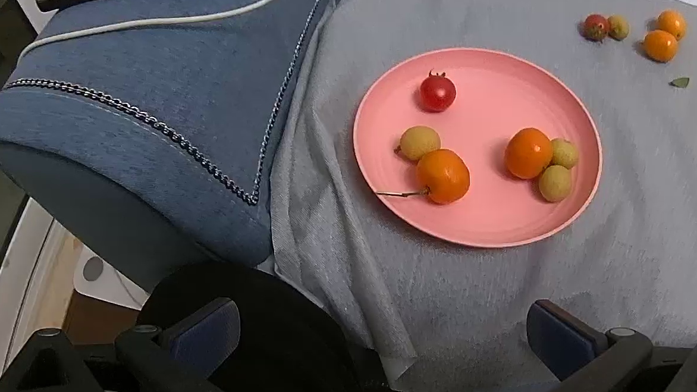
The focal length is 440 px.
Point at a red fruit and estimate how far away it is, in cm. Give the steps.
Position in the image: (438, 93)
Endpoints: (420, 108), (450, 79)
Size in the image = √((450 - 420)² + (108 - 79)²) = 42 px
Actual size ≈ 3.6 cm
Depth = focal length · actual size / size in the image = 440 · 3.6 / 42 = 37.7 cm
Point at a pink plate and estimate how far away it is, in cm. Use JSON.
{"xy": [518, 215], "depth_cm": 32.0}
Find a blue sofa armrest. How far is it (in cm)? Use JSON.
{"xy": [178, 83], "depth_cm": 22.9}
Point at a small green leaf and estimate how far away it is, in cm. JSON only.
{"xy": [681, 83], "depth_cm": 39.7}
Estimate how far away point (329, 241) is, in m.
0.303
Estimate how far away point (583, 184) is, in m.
0.319
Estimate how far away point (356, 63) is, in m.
0.391
